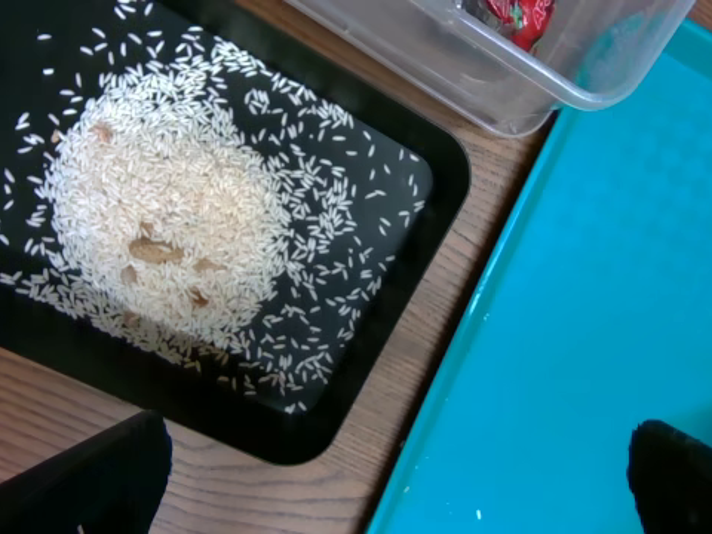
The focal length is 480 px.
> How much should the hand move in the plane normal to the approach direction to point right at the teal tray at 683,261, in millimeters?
175 millimeters right / 55 millimeters down.
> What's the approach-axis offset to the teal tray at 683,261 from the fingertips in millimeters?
About 199 millimeters.
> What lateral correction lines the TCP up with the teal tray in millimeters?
175 millimeters right.
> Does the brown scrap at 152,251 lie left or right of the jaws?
Left.
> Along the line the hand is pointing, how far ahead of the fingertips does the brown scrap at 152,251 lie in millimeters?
About 159 millimeters.
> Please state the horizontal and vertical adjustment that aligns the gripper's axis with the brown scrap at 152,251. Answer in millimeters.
131 millimeters left / 31 millimeters down.
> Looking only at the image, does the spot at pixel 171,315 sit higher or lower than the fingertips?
Higher.
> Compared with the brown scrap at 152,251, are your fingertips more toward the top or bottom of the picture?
Bottom.
